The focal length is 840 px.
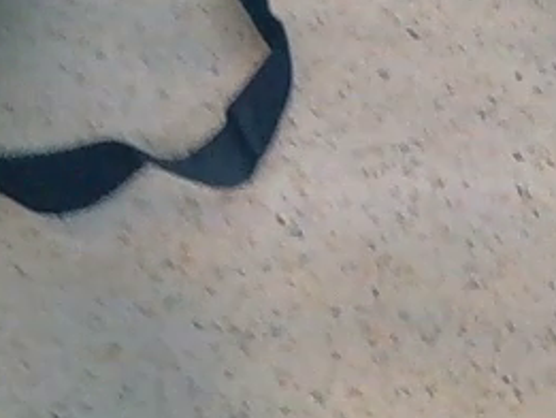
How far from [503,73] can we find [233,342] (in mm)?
157

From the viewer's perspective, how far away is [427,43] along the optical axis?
33.1 centimetres

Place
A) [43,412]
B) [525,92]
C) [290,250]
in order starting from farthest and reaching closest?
[525,92] > [290,250] > [43,412]

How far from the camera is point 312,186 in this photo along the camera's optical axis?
287mm

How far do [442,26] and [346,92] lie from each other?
5.7 cm

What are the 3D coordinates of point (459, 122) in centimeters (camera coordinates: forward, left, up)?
(31.0, -6.7, 3.2)

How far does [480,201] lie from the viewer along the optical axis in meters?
0.292

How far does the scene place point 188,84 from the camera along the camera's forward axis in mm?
305

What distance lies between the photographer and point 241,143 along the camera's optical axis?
10.62 inches

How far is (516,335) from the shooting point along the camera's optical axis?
0.264 meters

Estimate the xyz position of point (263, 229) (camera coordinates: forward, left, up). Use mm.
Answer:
(275, 5, -7)

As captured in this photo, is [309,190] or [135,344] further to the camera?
[309,190]

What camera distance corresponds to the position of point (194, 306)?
25.7 centimetres

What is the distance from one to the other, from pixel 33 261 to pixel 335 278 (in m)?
0.095

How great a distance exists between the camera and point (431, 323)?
0.263 meters

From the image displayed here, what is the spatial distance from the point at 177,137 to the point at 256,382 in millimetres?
93

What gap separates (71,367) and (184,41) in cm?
13.4

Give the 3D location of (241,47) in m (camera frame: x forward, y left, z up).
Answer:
(0.319, 0.014, 0.062)

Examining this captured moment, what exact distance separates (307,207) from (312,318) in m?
0.041

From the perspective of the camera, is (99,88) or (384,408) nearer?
(384,408)

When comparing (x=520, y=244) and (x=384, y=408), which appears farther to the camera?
(x=520, y=244)

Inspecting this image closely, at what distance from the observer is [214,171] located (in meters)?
0.267

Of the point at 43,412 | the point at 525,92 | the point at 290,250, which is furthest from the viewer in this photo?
the point at 525,92
